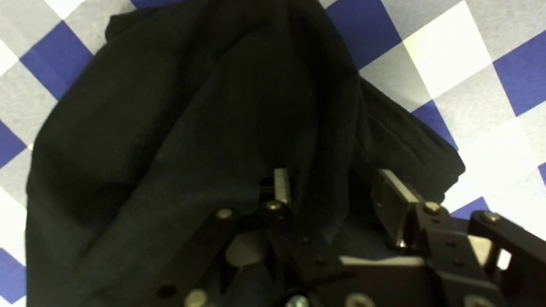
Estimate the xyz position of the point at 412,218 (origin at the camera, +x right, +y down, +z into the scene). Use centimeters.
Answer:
(5.8, 2.7, 13.1)

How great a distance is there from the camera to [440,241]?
0.319 ft

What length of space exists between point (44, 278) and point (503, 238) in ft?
0.803

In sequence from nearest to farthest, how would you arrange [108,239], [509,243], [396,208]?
[509,243]
[396,208]
[108,239]

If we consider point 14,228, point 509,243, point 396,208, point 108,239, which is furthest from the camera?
point 14,228

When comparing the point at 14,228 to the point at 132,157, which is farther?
the point at 14,228

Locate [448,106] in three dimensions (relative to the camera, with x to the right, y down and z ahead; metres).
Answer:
(0.119, -0.033, 0.214)

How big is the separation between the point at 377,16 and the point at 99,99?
0.576ft

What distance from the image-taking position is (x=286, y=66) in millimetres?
191

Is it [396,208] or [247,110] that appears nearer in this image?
[396,208]

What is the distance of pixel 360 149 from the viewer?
191mm

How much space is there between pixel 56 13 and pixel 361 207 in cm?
22.3

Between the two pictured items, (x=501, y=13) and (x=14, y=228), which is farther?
(x=14, y=228)

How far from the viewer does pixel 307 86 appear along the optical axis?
0.193 metres

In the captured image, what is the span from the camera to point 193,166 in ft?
0.620

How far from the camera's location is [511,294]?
0.110 m

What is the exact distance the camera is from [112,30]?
0.187 m

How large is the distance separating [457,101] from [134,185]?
0.222 meters

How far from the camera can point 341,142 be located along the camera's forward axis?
0.181 meters

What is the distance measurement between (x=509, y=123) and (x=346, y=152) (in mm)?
130

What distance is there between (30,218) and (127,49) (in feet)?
0.392

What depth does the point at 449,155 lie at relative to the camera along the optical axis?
0.653ft

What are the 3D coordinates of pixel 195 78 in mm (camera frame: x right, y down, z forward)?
(-48, -47, 191)
